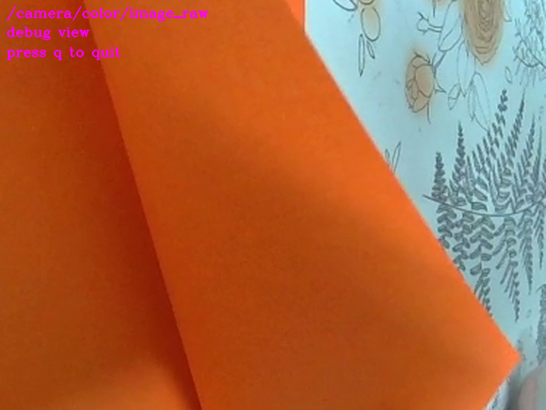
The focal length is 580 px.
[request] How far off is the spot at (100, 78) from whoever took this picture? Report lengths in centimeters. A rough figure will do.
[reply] Approx. 9 cm.
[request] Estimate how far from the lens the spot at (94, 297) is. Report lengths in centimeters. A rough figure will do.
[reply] Approx. 9 cm.
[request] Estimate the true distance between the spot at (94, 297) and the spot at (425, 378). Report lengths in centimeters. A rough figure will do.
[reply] Approx. 5 cm.
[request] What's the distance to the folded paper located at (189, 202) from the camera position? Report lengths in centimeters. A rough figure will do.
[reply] Approx. 8 cm.
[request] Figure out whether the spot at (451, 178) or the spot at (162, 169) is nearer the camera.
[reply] The spot at (162, 169).
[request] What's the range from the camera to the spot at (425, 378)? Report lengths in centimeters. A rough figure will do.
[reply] Approx. 9 cm.
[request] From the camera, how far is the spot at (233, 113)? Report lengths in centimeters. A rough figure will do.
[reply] Approx. 8 cm.
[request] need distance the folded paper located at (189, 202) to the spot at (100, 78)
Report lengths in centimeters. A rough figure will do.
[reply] Approx. 3 cm.
